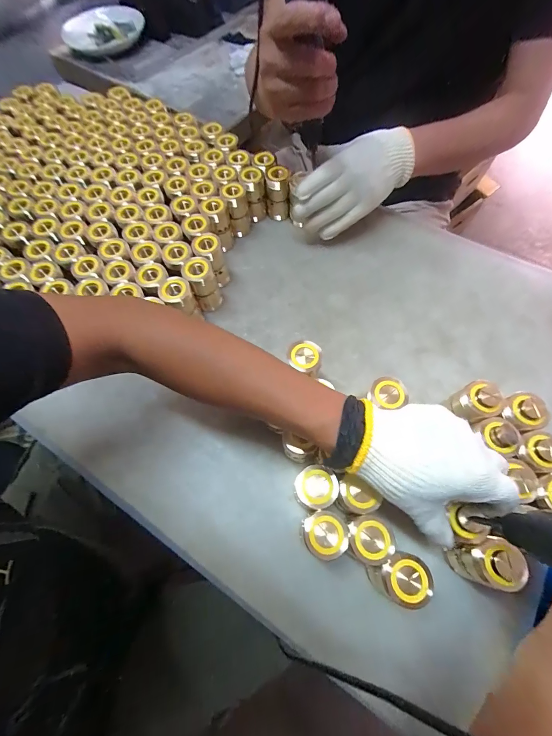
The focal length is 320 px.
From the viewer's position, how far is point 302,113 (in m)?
0.376

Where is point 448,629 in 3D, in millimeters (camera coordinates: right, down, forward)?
(170, 257, 313)

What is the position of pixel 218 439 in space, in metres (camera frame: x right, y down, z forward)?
(-0.071, 0.089, 0.395)

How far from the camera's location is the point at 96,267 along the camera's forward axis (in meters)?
0.424

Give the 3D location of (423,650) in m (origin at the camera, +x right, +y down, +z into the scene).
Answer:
(0.143, 0.274, 0.309)

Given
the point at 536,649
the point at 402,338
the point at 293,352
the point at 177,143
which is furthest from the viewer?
the point at 177,143

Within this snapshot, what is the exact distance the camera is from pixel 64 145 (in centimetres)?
52.8

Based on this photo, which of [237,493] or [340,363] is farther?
[340,363]

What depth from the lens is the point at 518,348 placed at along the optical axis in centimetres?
42.9

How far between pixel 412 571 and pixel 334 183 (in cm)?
46.2

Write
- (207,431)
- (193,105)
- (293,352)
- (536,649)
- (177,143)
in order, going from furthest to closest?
1. (193,105)
2. (177,143)
3. (207,431)
4. (293,352)
5. (536,649)

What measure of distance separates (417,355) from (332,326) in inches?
4.79

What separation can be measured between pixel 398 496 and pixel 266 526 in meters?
0.165

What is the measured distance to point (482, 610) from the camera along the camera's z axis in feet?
1.040

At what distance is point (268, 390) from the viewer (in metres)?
0.265

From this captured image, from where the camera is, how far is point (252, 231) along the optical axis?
535 millimetres

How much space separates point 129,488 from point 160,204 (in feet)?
1.282

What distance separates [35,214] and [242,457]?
466mm

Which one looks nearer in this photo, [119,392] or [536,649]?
[536,649]

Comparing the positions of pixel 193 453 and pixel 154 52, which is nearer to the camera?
pixel 193 453

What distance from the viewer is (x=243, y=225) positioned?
0.518 m

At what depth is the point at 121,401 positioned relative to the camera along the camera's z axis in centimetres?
42.5

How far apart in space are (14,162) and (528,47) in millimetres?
838
